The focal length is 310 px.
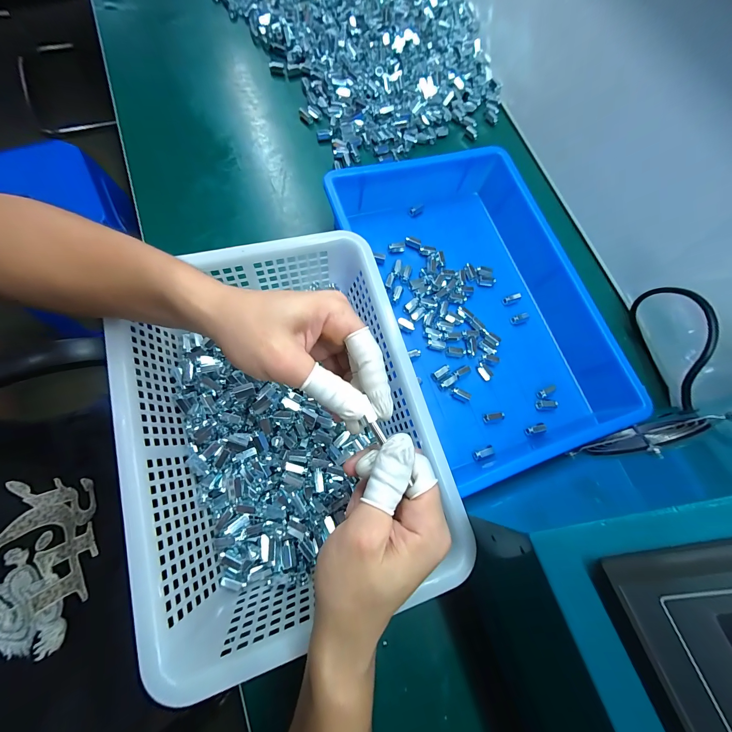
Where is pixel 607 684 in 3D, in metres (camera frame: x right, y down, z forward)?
(0.118, 0.156, 0.151)

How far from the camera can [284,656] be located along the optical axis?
0.204m

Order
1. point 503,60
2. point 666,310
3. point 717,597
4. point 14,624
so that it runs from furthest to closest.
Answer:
1. point 503,60
2. point 666,310
3. point 14,624
4. point 717,597

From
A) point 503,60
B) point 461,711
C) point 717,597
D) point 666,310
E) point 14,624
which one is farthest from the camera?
point 503,60

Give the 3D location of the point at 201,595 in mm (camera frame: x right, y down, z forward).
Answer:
(-130, 181, 245)

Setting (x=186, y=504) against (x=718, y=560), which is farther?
(x=186, y=504)

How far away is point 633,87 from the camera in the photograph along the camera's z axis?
40.3 cm

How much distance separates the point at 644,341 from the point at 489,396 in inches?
9.22

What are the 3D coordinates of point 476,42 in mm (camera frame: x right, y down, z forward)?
(179, -524, 503)

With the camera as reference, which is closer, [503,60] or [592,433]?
[592,433]

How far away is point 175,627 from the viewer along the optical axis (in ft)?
0.696

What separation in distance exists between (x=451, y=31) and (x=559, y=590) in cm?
73.7

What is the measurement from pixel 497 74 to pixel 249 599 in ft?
2.557

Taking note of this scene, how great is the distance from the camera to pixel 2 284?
21.2 centimetres

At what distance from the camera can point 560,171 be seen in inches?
20.21

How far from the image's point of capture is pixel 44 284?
20.9 cm

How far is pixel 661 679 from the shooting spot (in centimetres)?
13.5

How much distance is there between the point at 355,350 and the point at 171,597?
219mm

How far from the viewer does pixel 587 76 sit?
42.9 cm

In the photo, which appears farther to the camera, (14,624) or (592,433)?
(592,433)

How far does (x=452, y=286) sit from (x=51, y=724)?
48.8 cm

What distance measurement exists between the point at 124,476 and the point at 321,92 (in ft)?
1.806

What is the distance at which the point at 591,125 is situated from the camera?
0.458 m
